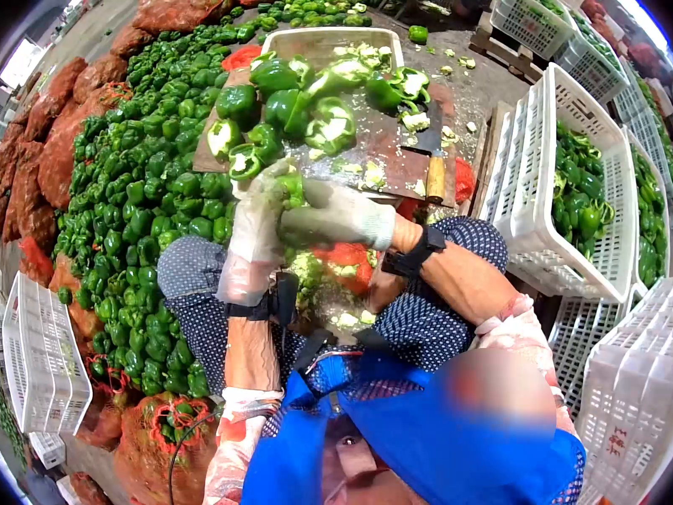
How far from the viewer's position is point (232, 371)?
0.279m

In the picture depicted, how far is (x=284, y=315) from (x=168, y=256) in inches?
7.57

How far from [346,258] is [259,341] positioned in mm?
420

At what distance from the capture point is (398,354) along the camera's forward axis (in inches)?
14.05

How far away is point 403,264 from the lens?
0.289 metres

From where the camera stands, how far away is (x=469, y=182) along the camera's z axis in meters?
0.686

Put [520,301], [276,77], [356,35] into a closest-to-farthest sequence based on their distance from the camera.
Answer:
[520,301], [276,77], [356,35]

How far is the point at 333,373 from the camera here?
1.091ft

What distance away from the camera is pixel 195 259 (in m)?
0.331

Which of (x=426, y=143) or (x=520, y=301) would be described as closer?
(x=520, y=301)

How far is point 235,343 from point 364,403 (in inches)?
6.72

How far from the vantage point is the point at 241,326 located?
28.7 cm

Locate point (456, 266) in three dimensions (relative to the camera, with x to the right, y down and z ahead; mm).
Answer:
(133, 14, 264)

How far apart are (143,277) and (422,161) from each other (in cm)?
82.9

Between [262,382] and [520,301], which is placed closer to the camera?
[520,301]

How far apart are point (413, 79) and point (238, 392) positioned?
61.1cm

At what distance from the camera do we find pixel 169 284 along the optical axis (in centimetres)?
31.8

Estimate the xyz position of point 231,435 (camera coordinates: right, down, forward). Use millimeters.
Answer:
(-129, 221, 238)

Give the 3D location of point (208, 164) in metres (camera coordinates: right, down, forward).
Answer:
(-0.264, -0.183, 0.466)

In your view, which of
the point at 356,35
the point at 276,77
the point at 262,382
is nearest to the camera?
the point at 262,382

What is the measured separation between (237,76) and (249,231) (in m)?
0.473

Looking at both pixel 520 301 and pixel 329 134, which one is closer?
pixel 520 301

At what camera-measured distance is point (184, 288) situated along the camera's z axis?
1.060 feet
